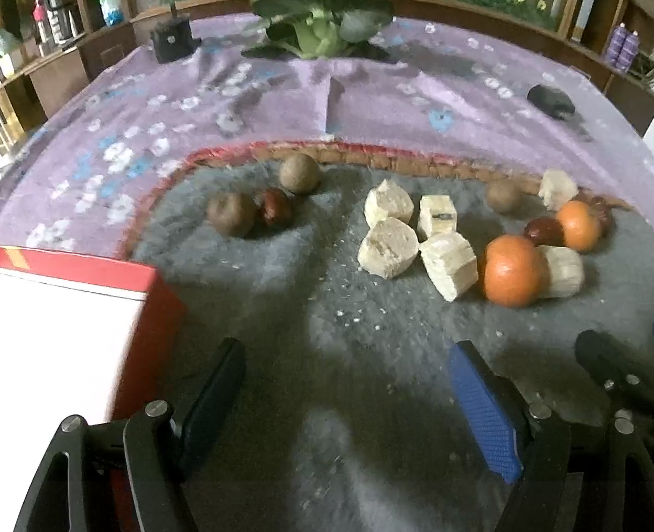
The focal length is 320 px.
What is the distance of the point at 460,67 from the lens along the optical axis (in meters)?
0.327

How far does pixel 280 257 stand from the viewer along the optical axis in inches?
6.02

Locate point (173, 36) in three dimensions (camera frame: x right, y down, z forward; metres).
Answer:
(-0.218, -0.314, 0.326)

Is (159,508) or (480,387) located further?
(480,387)

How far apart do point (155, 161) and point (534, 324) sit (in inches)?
10.69

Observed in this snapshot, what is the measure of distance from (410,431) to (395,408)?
0.011m

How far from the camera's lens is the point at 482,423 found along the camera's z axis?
0.250 feet

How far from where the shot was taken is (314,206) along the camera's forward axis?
0.553ft

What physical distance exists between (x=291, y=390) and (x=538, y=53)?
4.899 ft

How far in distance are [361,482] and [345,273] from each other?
0.093m

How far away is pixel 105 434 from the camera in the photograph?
65 millimetres

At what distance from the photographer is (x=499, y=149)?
0.707 feet

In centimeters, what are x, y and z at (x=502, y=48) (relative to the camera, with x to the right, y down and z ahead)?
(30.5, -39.0, 41.4)

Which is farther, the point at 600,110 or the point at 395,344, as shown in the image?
the point at 600,110

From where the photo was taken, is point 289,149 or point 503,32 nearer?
point 289,149

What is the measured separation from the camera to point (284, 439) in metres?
0.109

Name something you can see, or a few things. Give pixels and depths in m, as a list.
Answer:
- brown round fruits [299,173]: 0.167 m
- grey fleece mat [350,395]: 0.120 m
- red box [88,280]: 0.112 m

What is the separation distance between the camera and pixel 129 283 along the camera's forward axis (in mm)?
112
